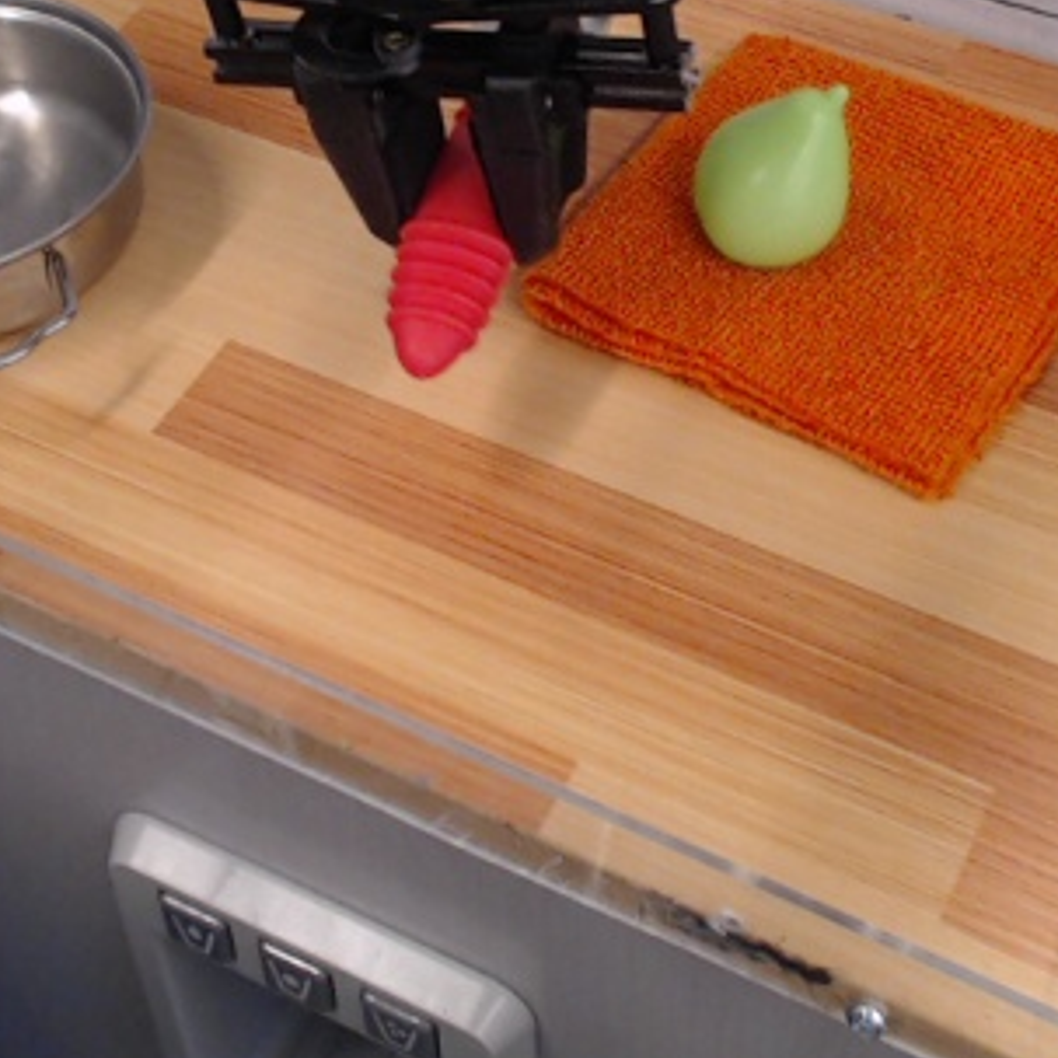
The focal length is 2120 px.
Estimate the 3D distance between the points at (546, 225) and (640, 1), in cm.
5.9
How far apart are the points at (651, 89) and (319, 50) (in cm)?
6.6
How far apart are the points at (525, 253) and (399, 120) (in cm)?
3.7
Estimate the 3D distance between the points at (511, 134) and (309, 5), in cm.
4.6
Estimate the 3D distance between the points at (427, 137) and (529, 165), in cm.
4.4
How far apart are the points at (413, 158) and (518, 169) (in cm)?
3.7
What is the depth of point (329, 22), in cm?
41.4
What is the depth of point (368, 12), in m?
0.398
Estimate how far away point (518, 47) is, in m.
0.402
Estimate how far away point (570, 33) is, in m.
0.408
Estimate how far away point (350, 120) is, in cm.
41.8
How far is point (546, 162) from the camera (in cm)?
41.0
